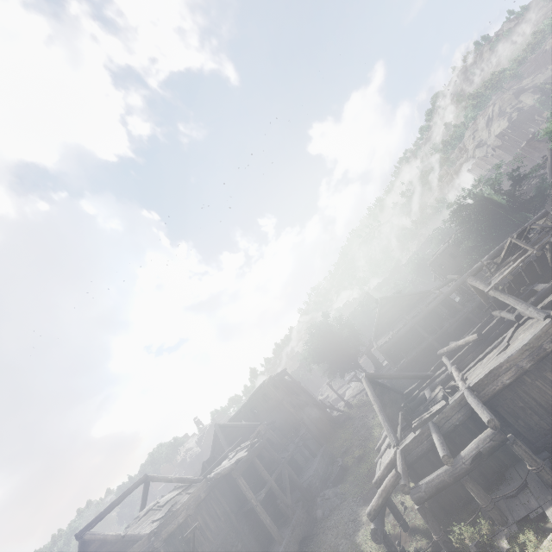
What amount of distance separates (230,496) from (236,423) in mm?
9123

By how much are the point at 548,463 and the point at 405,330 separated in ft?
61.1

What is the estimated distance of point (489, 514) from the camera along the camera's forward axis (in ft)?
33.3

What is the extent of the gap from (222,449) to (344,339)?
2386 cm

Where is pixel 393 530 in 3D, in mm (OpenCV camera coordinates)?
(6022, 13036, 14117)

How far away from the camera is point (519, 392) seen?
1176 centimetres

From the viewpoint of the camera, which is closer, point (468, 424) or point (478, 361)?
point (468, 424)

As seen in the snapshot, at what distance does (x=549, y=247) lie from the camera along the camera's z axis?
16781 millimetres

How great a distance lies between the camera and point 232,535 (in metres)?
17.6

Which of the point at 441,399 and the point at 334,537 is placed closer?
the point at 441,399

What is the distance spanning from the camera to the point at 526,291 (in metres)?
17.9

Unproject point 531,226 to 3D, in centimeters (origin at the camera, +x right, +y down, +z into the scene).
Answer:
(1303, -253, 1406)

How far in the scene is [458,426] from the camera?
12531 millimetres

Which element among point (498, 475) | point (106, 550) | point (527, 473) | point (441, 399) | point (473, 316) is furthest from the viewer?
point (473, 316)

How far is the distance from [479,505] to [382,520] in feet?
13.2

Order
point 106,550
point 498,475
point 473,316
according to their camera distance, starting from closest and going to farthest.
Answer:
1. point 498,475
2. point 106,550
3. point 473,316

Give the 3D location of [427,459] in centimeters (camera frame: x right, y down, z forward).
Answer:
(717, 868, 1308)

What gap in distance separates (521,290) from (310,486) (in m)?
21.1

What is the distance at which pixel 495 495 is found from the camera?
441 inches

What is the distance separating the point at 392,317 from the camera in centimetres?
3181

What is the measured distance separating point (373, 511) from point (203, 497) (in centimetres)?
1169

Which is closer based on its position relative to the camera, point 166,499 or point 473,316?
point 166,499

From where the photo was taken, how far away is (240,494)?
20156 millimetres
